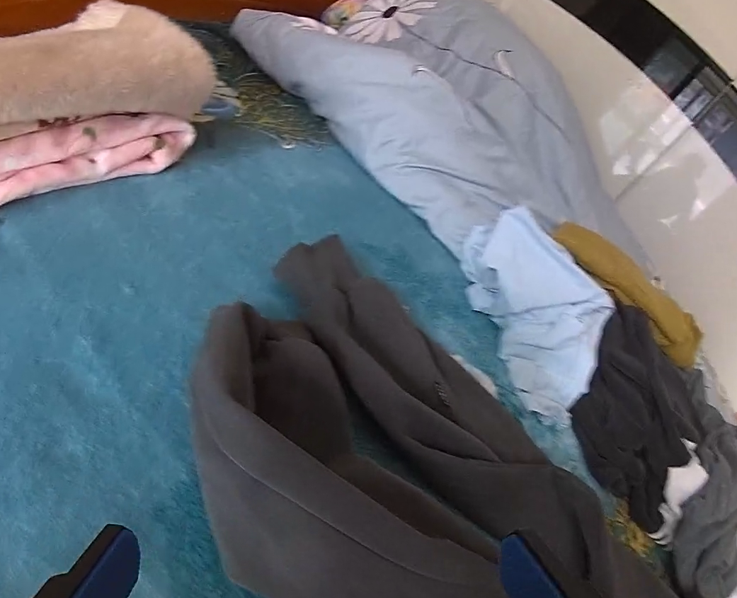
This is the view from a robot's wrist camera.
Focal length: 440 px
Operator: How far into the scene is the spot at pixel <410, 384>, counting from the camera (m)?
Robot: 0.329 m
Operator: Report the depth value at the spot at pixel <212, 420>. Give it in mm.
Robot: 176 mm
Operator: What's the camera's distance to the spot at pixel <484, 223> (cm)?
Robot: 54.8 cm
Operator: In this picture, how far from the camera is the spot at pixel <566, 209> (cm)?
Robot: 78.4 cm
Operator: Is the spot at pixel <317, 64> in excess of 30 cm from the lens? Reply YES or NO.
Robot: YES
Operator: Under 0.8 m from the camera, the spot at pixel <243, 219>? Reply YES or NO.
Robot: YES
